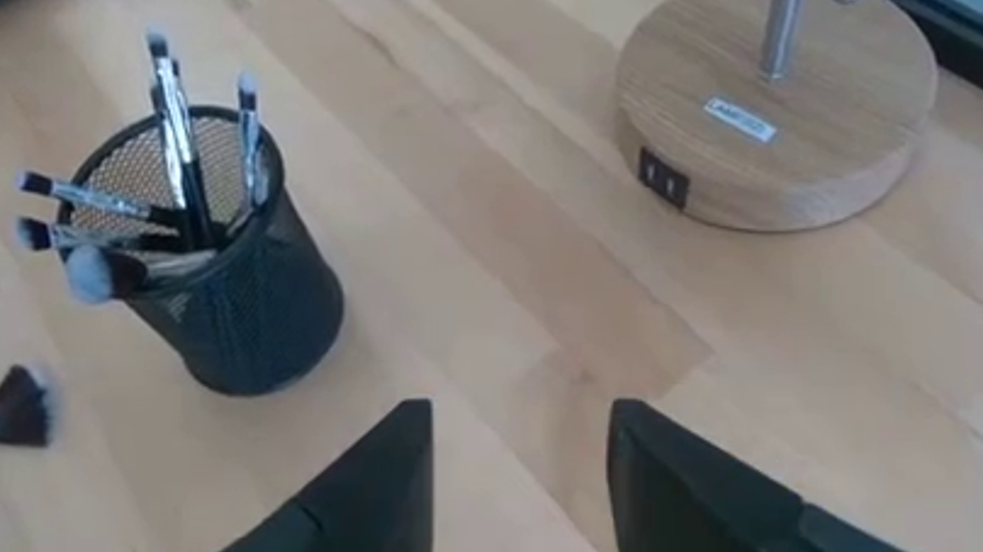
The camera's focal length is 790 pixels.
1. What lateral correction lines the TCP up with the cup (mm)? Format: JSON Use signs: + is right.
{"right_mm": -94}
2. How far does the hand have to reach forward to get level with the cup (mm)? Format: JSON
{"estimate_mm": 183}
